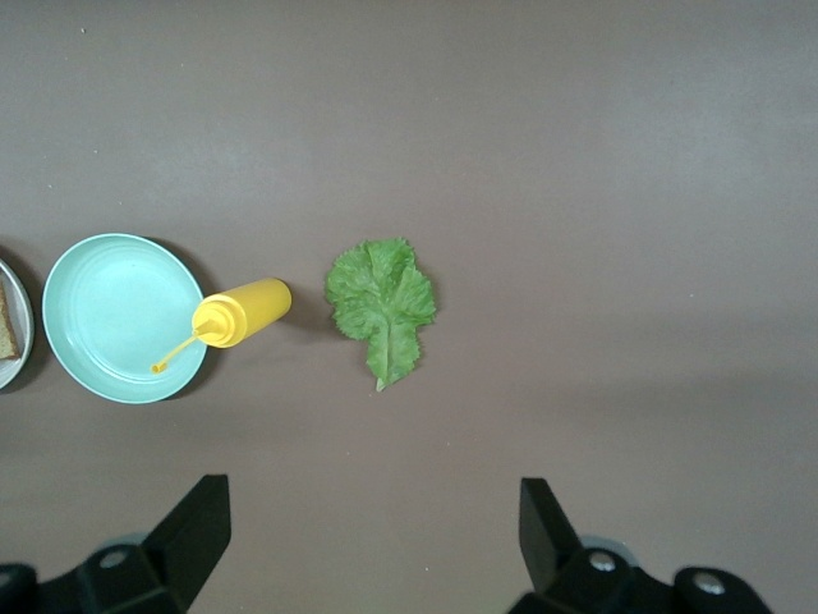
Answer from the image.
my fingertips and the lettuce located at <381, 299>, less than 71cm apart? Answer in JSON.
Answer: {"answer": true}
